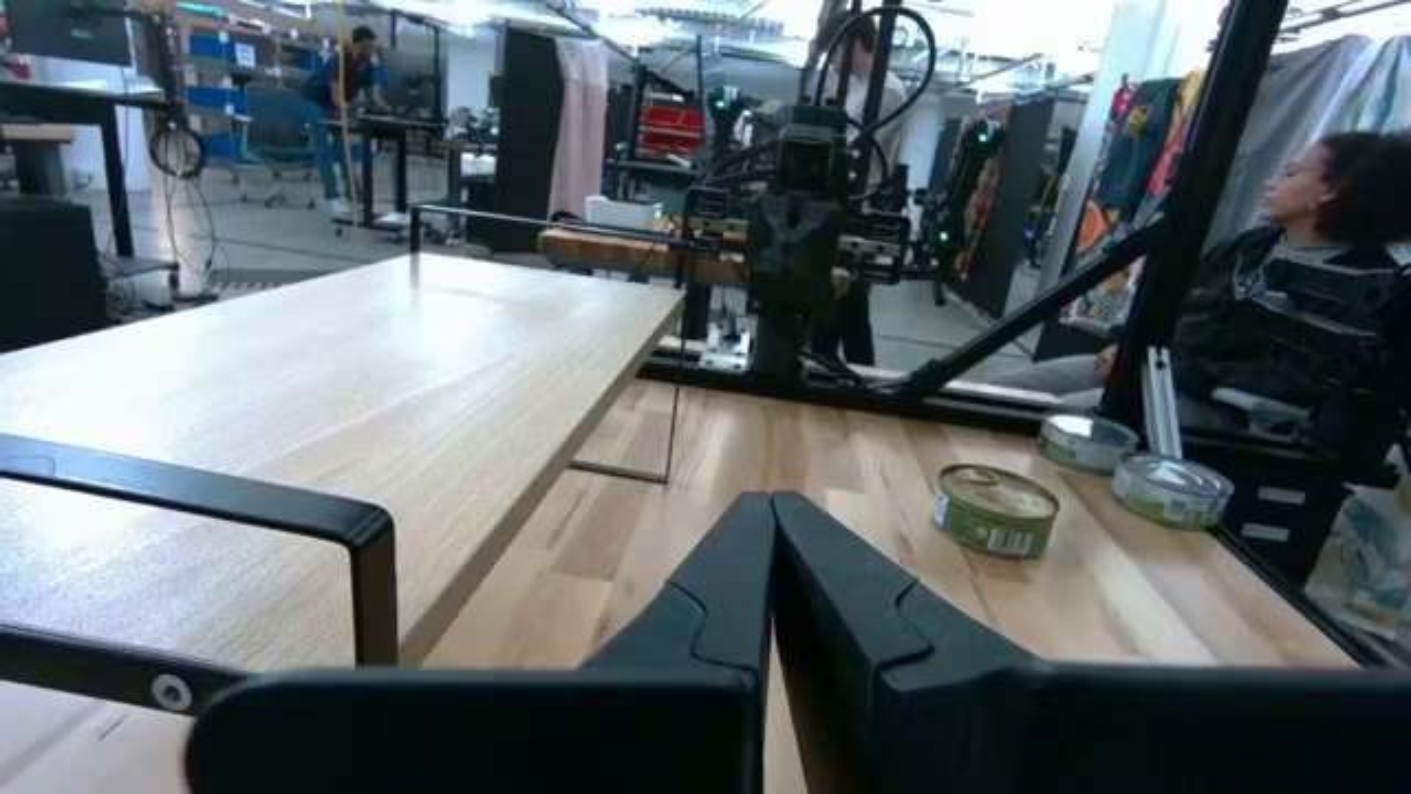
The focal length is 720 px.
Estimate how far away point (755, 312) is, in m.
0.754
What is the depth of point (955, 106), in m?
4.675
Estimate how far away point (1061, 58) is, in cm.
455.2
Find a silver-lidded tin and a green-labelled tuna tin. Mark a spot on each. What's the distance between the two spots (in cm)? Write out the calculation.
Silver-lidded tin: pixel (1085, 442), depth ≈ 67.3 cm
Green-labelled tuna tin: pixel (997, 508), depth ≈ 49.6 cm
Gap in the image plane ≈ 16.0 cm
Depth gap = 67.3 − 49.6 = 17.7 cm
Total distance = √(gap in the image plane² + depth gap²) = √(16.0² + 17.7²) = 23.9 cm
